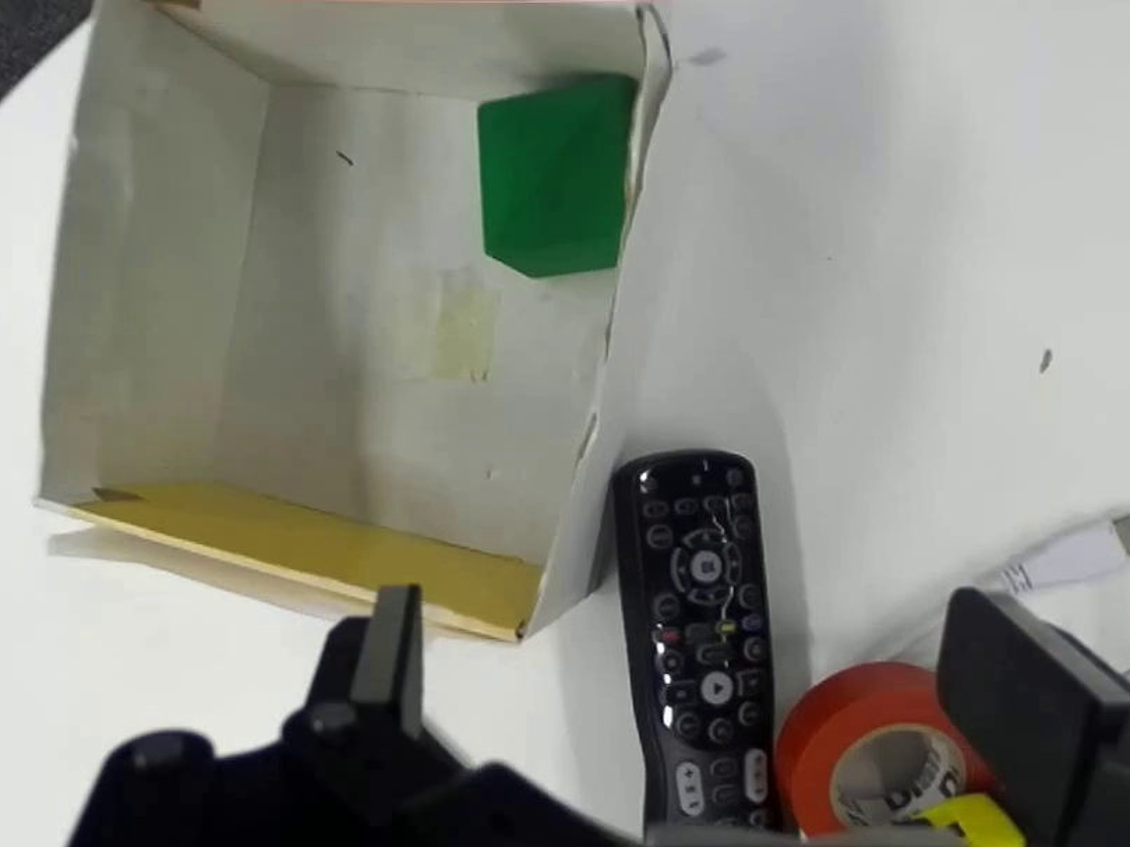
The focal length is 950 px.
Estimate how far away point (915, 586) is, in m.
0.323
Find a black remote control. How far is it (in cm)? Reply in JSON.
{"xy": [706, 602], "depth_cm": 31.3}
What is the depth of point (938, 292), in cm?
31.6
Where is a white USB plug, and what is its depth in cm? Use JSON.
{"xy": [1069, 553], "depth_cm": 30.8}
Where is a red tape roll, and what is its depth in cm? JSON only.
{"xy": [823, 747], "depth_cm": 29.9}
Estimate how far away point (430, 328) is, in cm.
37.3
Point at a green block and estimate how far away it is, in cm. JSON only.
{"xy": [560, 173], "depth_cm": 30.2}
